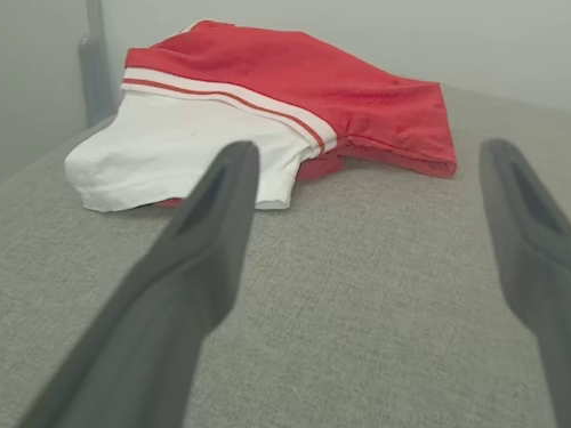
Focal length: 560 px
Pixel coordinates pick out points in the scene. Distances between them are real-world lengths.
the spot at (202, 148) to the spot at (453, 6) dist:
18.6 inches
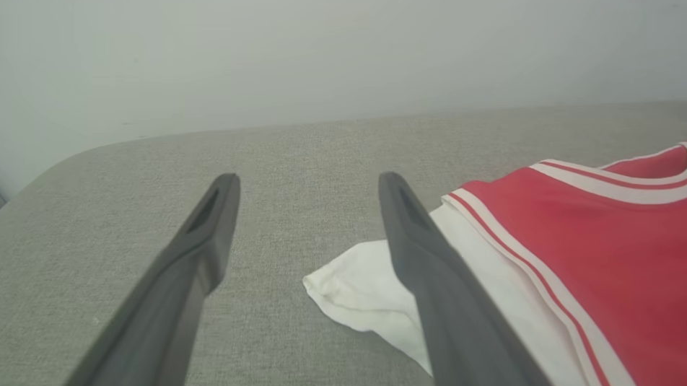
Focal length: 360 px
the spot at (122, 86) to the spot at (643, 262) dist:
26.8 inches
